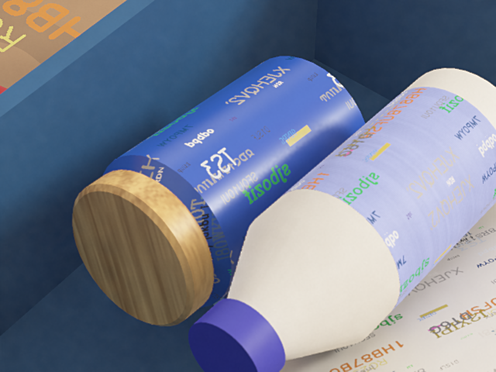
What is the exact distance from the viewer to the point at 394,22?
568 millimetres

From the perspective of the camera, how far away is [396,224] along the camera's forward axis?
0.393 metres

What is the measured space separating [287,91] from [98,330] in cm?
13.6

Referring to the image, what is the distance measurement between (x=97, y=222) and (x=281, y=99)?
0.089 meters

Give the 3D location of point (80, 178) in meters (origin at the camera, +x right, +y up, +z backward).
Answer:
(-0.071, 0.003, -0.502)

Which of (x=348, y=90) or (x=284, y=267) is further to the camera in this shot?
(x=348, y=90)

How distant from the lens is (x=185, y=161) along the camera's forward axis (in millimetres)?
435

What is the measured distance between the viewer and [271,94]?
0.472 m

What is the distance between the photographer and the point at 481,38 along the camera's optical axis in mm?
537

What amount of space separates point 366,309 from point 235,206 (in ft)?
0.242

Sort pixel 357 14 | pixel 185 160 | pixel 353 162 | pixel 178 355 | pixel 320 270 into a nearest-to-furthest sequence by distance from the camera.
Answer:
pixel 320 270 < pixel 353 162 < pixel 185 160 < pixel 178 355 < pixel 357 14

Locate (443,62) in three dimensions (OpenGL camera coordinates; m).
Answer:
(0.093, 0.059, -0.563)

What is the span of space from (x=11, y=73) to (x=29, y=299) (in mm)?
156

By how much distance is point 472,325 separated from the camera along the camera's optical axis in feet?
1.318

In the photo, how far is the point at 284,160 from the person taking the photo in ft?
1.494

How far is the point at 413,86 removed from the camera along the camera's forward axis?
450 millimetres

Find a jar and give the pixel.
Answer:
(207,187)

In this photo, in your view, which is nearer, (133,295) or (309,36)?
(133,295)
